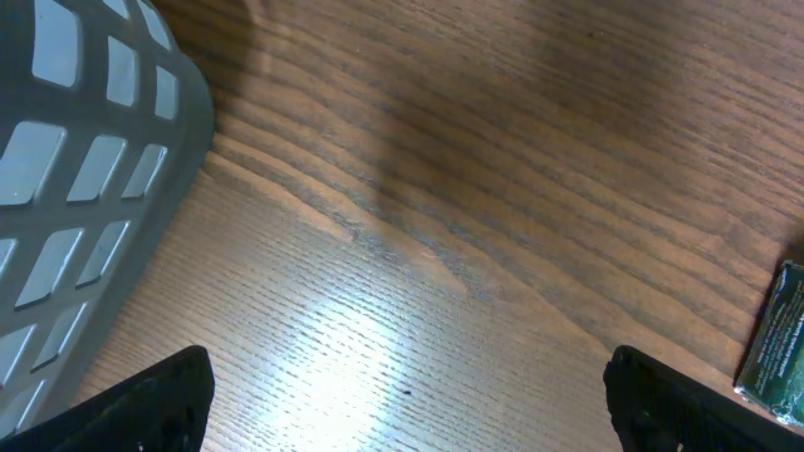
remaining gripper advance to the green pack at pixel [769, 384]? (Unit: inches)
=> ~2 inches
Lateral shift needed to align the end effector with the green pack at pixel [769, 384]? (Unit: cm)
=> right by 15 centimeters
